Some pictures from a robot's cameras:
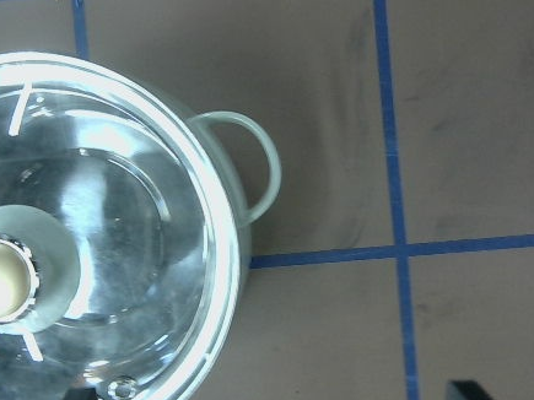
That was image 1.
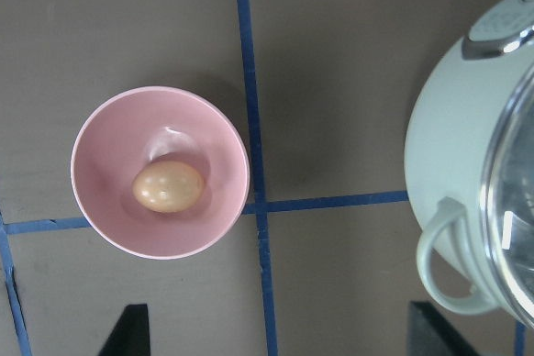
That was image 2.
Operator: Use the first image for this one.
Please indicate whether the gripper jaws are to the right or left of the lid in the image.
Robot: right
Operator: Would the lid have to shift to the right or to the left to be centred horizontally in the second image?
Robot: left
